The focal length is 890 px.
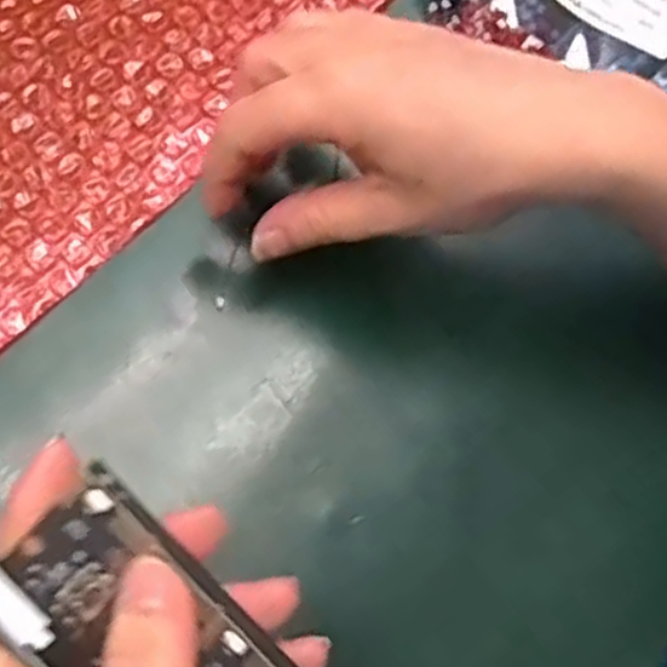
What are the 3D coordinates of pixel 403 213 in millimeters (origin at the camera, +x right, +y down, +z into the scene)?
(17, -32, 245)

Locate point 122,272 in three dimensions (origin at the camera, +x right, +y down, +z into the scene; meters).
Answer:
(-0.072, -0.021, 0.295)

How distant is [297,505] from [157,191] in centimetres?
11.2

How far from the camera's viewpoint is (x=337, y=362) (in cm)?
29.1

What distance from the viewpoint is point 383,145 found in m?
0.230

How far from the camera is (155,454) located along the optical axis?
26.8 cm

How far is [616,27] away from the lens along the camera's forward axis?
1.124ft

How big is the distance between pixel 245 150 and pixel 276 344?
0.069 metres

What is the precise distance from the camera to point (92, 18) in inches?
12.17

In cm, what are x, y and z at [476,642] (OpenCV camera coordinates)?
(3.8, 8.6, 26.3)

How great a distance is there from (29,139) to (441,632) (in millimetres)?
202

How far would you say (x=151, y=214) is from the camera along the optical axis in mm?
292

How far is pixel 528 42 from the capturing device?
1.073 ft

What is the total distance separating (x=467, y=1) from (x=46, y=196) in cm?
16.5

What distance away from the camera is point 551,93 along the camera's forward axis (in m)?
0.238

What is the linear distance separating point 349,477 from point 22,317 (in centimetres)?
11.2

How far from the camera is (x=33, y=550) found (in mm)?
171
